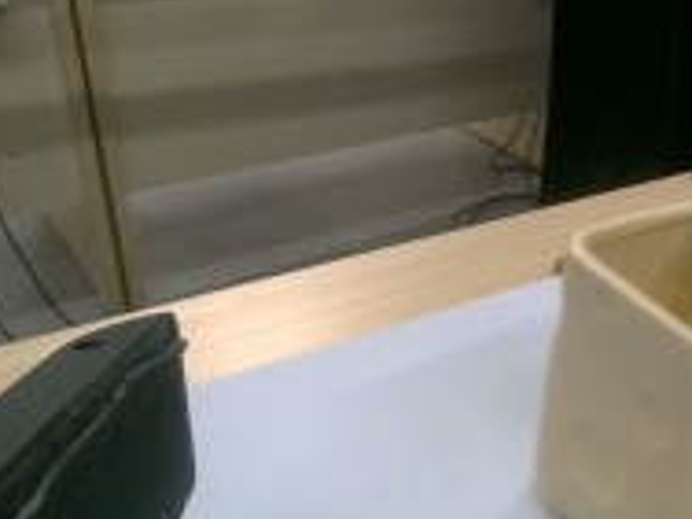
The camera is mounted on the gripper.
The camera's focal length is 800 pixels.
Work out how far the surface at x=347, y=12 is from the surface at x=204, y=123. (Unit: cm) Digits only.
34.1
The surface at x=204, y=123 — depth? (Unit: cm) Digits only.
151.4
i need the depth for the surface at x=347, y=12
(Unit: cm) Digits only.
154.9
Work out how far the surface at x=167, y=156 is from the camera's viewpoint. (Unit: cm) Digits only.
151.0
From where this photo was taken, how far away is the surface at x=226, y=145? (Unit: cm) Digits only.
155.4
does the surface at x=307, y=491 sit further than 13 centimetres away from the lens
yes
